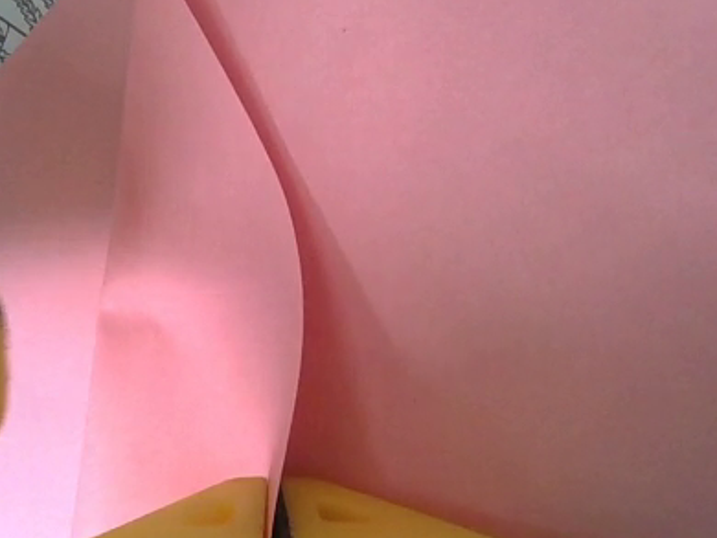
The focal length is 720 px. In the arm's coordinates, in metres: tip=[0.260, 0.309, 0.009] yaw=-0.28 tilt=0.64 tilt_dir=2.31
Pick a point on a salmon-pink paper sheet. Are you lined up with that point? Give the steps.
Salmon-pink paper sheet: pixel (425, 144)
Spot straight below the gripper: (281, 505)
Gap right in the picture ≈ 0.019 m
Gap up in the picture ≈ 0.046 m
Picture right, in the arm's axes = (cos(yaw), sin(yaw)) = (cos(-0.28), sin(-0.28)) = (0.961, -0.276)
Picture up, in the arm's axes = (-sin(yaw), cos(yaw)) = (0.276, 0.961)
Move = gap right · picture right + gap up · picture up = 0.019 · (0.961, -0.276) + 0.046 · (0.276, 0.961) = (0.031, 0.039) m
Goal = tip + move = (0.260, 0.309) + (0.031, 0.039) = (0.291, 0.348) m
Distance to move = √(0.031² + 0.039²) = 0.050 m
Lined up (within 0.02 m)? 0.050 ≥ 0.02, so no
